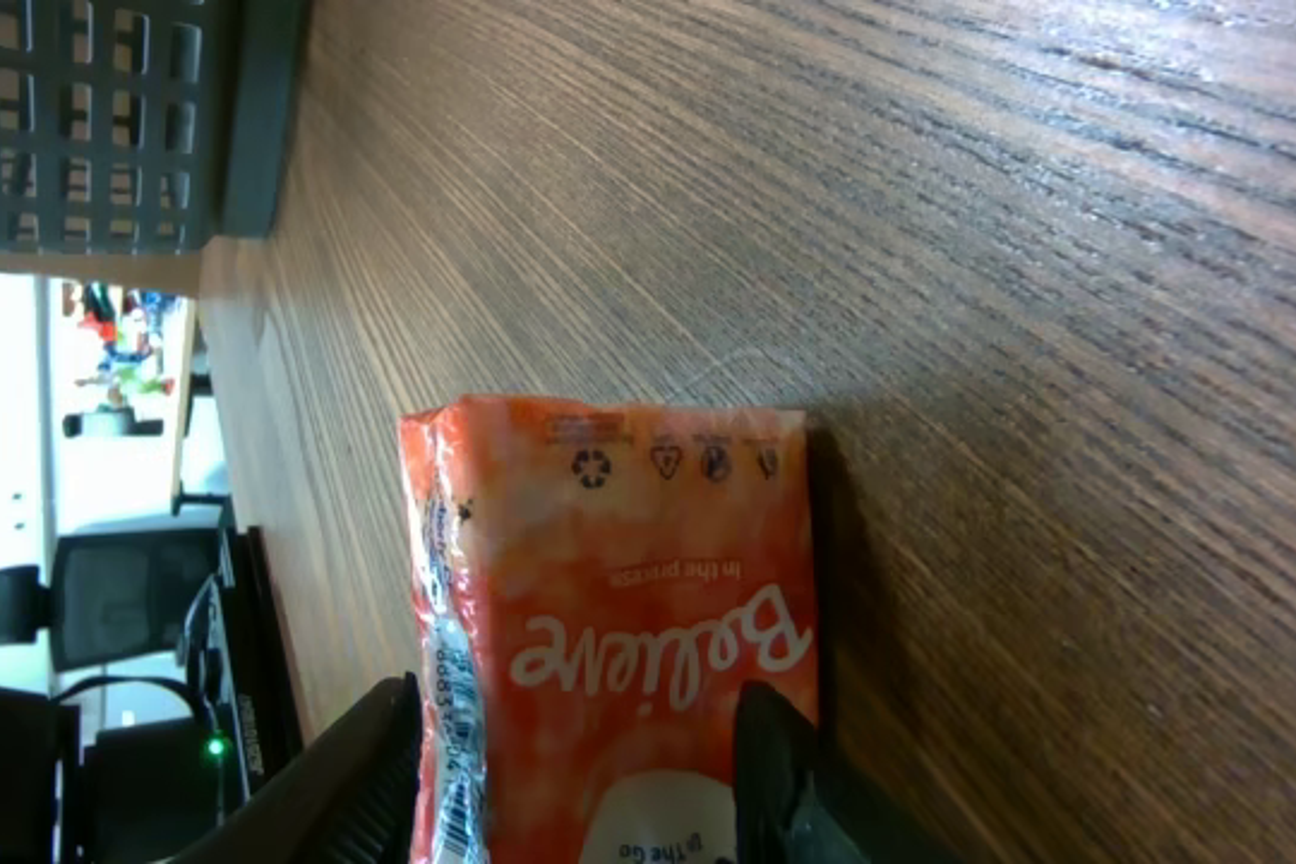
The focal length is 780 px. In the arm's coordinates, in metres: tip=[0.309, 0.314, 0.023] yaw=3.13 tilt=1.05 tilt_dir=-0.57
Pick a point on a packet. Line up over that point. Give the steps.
Packet: at (613, 526)
Spot straight below the gripper: (574, 715)
Error right in the image ≈ 0.008 m
Error up in the image ≈ 0.023 m
Image right, in the arm's axes = (cos(yaw), sin(yaw)) = (cos(3.13), sin(3.13)) = (-1.000, 0.012)
Image up, in the arm's axes = (-sin(yaw), cos(yaw)) = (-0.012, -1.000)
Move = error right × image right + error up × image up = 0.008 × (-1.000, 0.012) + 0.023 × (-0.012, -1.000) = (-0.008, -0.023) m
New position = tip + move = (0.309, 0.314) + (-0.008, -0.023) = (0.301, 0.291) m
Distance to move = √((-0.008)² + (-0.023)²) = 0.024 m
Lined up before the move (within 0.02 m)? 0.024 ≥ 0.02, so no
